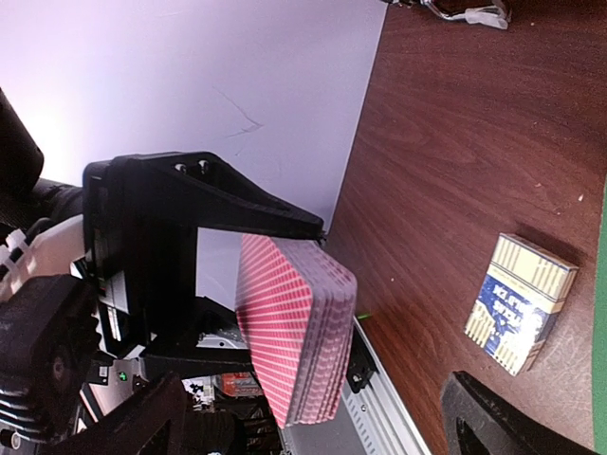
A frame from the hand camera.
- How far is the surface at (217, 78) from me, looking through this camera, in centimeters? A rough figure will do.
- 45 centimeters
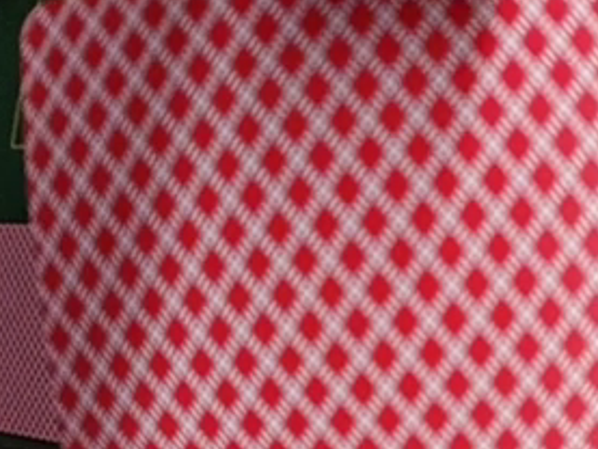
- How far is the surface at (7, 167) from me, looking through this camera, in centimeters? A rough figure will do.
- 32 centimeters
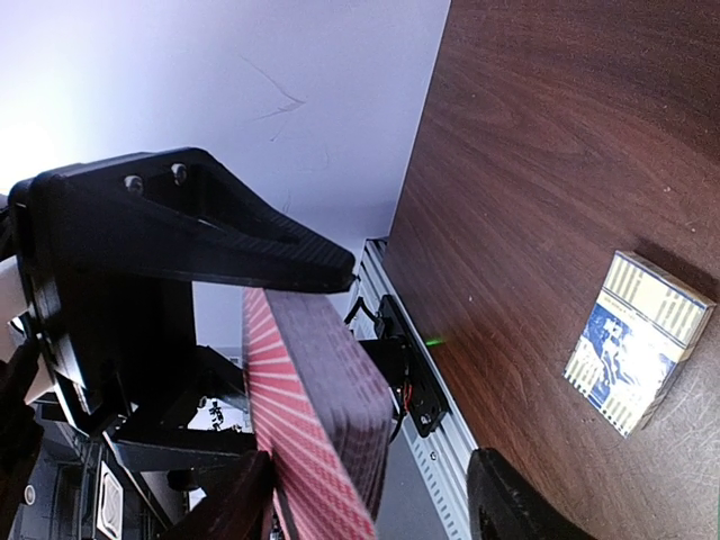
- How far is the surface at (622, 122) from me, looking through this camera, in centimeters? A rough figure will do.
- 19 centimeters
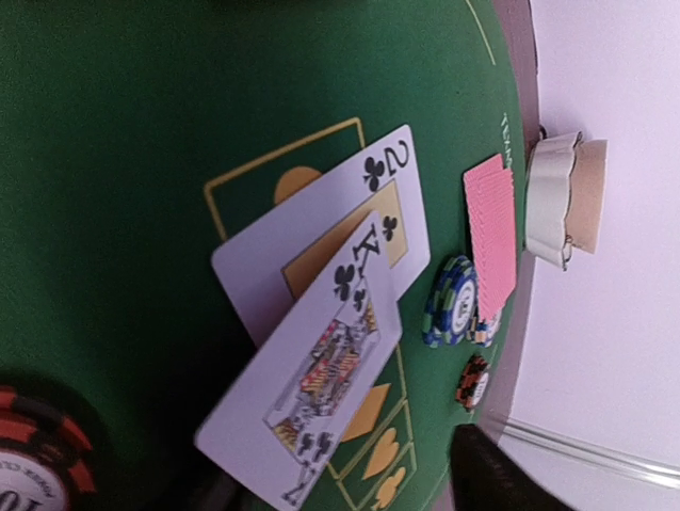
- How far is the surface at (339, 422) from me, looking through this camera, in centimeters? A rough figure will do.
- 12 centimeters
